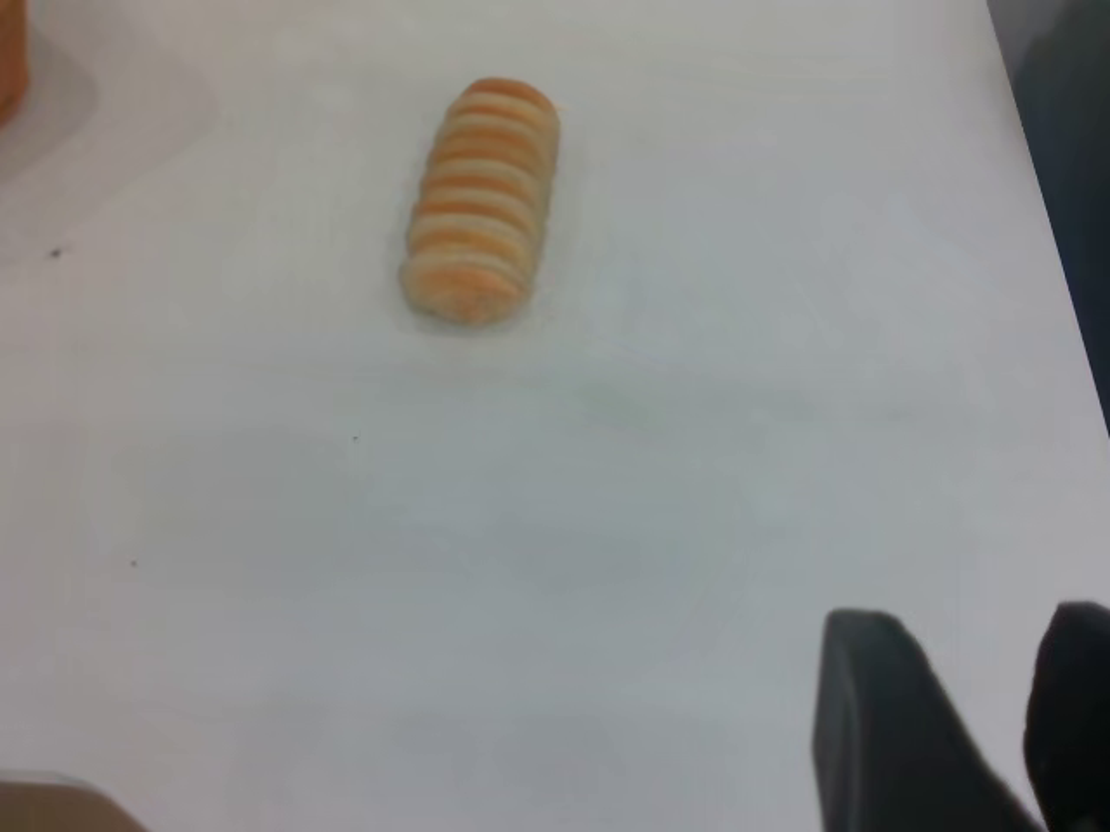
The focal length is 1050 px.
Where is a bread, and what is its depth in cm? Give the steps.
Location: (479, 215)
Endpoints: (422, 189), (545, 213)
Apparent size = sqrt((545 - 422)**2 + (213 - 189)**2) = 125 px
True size ~ 6.0 cm
Distance = focal length * true size / apparent size = 1050 * 6.0 / 125 = 50.4 cm
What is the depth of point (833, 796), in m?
0.12
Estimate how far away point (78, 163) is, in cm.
53.9
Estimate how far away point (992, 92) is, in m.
0.62
